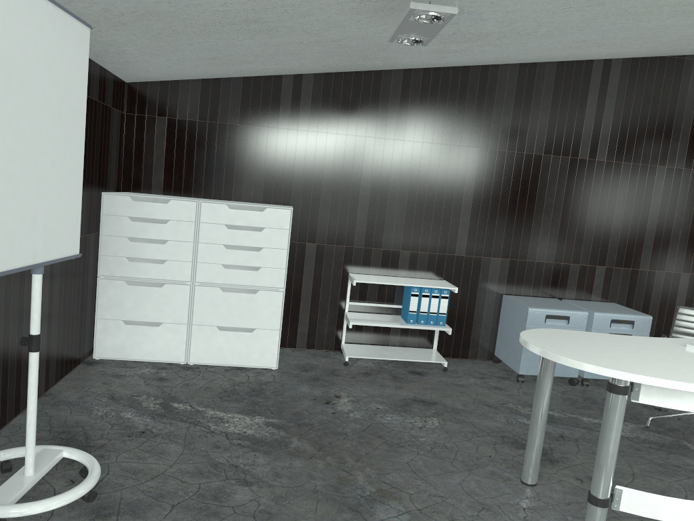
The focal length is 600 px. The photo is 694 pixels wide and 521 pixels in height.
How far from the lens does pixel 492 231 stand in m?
4.95

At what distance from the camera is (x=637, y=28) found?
3.91m

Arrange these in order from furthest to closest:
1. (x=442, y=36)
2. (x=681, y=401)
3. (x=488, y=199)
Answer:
(x=488, y=199) → (x=442, y=36) → (x=681, y=401)

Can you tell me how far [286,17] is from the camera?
3142 millimetres

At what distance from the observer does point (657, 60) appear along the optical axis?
492 cm

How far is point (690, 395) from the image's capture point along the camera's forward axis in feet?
7.35

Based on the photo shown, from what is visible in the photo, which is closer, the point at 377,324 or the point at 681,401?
the point at 681,401

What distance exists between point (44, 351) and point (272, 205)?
1782mm

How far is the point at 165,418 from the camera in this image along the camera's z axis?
3.30 meters

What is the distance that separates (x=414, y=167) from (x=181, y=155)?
1833mm

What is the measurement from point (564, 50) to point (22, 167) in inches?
151

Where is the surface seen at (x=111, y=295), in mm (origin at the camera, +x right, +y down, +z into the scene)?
(-1627, 241, 4151)

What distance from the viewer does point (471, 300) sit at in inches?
198

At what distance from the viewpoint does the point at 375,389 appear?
4101mm

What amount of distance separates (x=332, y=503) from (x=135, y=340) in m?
2.23

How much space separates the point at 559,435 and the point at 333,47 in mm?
2776

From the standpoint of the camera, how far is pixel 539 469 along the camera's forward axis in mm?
3085

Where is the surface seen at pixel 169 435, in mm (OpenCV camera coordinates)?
(-912, 898, 3092)

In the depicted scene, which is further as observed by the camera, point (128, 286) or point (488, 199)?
point (488, 199)

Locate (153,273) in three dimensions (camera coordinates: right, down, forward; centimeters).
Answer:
(-134, 9, 416)

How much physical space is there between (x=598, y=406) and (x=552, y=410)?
1.32 feet

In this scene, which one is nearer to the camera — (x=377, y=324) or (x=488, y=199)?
(x=377, y=324)

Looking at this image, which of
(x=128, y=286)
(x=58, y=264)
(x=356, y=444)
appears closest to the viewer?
(x=356, y=444)
